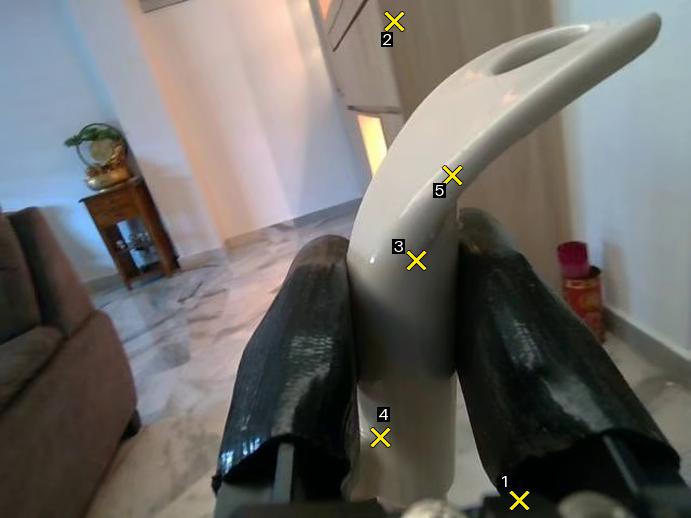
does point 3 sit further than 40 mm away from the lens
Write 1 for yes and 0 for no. 1
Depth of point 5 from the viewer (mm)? About 64 mm.
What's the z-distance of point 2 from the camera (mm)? About 1089 mm.
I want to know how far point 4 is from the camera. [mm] About 88 mm.
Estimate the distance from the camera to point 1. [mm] About 104 mm.
